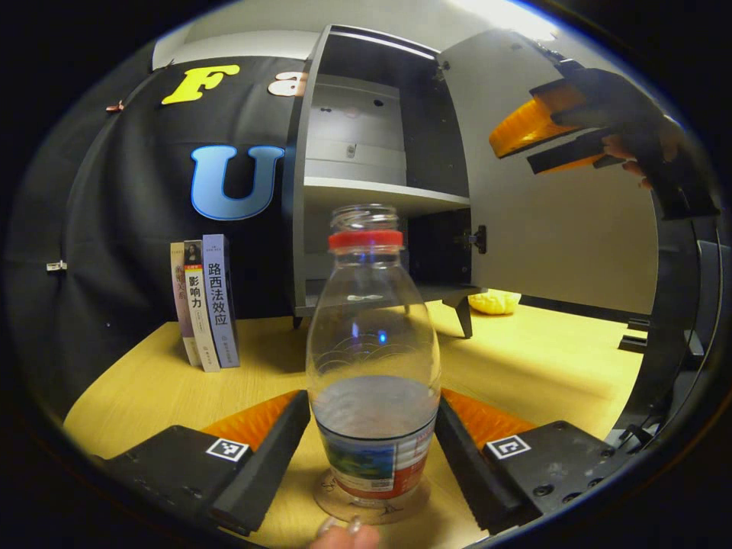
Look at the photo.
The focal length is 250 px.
What's the spatial distance between pixel 556,276 and pixel 494,269? (in millimeters) About 138 mm.
Is pixel 255,146 or pixel 556,276 the nearer one? Pixel 556,276.
how far between pixel 261,351 and pixel 225,178
(in millimeters) About 596 mm.
